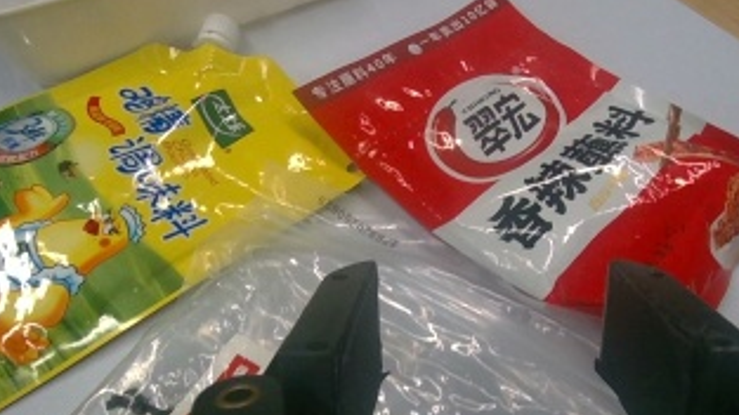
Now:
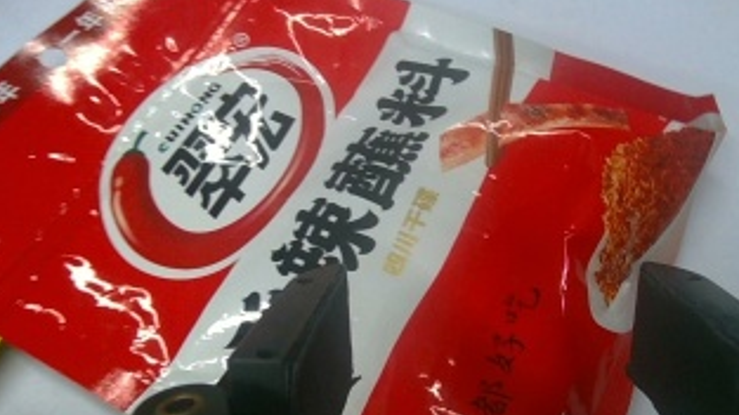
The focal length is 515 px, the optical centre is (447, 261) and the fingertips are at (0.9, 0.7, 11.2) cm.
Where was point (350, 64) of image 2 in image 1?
[578, 101]
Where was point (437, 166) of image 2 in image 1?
[632, 159]
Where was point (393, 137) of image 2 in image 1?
[604, 141]
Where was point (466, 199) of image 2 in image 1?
[645, 179]
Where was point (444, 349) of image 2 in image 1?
[622, 246]
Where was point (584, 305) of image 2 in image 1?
[707, 242]
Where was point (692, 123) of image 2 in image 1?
out of view
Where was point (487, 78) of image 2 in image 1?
[665, 126]
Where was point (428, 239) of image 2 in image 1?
[618, 195]
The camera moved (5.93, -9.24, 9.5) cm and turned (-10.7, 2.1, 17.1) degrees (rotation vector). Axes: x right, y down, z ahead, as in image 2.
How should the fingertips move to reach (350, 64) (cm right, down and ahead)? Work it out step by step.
Same point in image 1: (578, 101)
Lens distortion: small
Corrected for the turn = (578, 101) rotated by (10.7, -2.1, -17.1) degrees = (497, -42)
Parallax in x = 497 - 350 = 147 px
Pixels from centre = 497 - 447 = 50 px
Depth = (focal length * move right - pixels from centre * move ahead) / parallax = (515 * 5.93 - 50 * 9.5) / 147 = (3053.95 - 475) / 147 = 2578.95 / 147 = 17.5 cm
Right of the camera = (x - centre x) * depth / focal length = (350 - 447) * 17.5 / 515 = -3.3 cm
Down from the camera = (y - centre y) * depth / focal length = (64 - 261) * 17.5 / 515 = -6.7 cm
Offset = (right, down, depth) - fingertips = (-3.3, -6.7, 17.5) - (0.9, 0.7, 11.2) = (-4.2, -7.4, 6.3) cm
Between the fingers? no
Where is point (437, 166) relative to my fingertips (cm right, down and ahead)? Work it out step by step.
Same point in image 1: (632, 159)
Lens distortion: small
Corrected for the turn = (632, 159) rotated by (10.7, -2.1, -17.1) degrees = (568, 6)
Parallax in y = 6 - 166 = -160 px
Pixels from centre = 6 - 261 = -255 px
Depth = (focal length * move down - pixels from centre * move ahead) / parallax = (515 * (-9.24) - (-255) * 9.5) / (-160) = (-4758.6 - (-2422.5)) / (-160) = -2336.1 / (-160) = 14.6 cm
Right of the camera = (x - centre x) * depth / focal length = (437 - 447) * 14.6 / 515 = -0.3 cm
Down from the camera = (y - centre y) * depth / focal length = (166 - 261) * 14.6 / 515 = -2.7 cm
Offset = (right, down, depth) - fingertips = (-0.3, -2.7, 14.6) - (0.9, 0.7, 11.2) = (-1.2, -3.4, 3.4) cm
Between the fingers? no
